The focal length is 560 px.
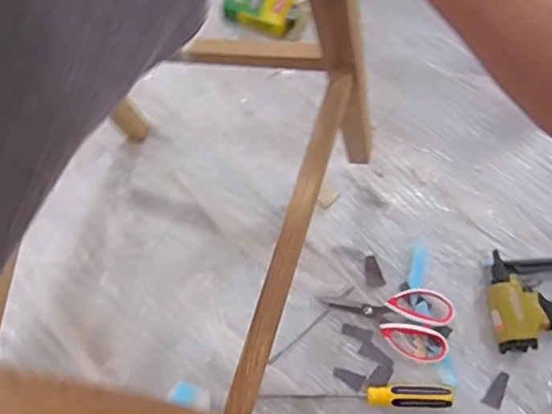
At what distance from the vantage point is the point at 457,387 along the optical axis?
0.781m

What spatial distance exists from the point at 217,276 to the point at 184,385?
158mm

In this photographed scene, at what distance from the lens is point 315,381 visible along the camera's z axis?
0.775m

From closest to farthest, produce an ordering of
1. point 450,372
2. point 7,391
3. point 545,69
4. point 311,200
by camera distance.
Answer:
1. point 7,391
2. point 545,69
3. point 311,200
4. point 450,372

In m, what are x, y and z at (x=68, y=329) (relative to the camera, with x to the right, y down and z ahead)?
(-0.288, 0.170, 0.770)

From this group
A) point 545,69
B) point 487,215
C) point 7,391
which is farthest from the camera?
point 487,215

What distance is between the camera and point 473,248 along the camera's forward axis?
0.844 meters

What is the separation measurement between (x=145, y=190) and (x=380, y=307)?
1.285 ft

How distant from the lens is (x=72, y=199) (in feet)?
2.717

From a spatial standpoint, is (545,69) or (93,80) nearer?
(93,80)

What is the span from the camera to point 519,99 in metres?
0.374

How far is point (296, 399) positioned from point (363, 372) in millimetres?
100

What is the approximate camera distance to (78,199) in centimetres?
83.1

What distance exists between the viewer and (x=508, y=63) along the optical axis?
35.9 cm

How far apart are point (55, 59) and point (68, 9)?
1.2 centimetres

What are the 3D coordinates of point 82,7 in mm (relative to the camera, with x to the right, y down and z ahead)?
(-48, -49, 137)

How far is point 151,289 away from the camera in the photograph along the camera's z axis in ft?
2.626

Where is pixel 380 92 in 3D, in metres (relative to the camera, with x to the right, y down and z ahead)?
(0.171, -0.188, 0.922)

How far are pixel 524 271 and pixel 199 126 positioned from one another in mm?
538

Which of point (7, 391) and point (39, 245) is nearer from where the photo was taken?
point (7, 391)

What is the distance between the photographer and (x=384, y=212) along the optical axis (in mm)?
862

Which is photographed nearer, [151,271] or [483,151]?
[151,271]

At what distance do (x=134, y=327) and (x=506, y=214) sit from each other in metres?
0.578
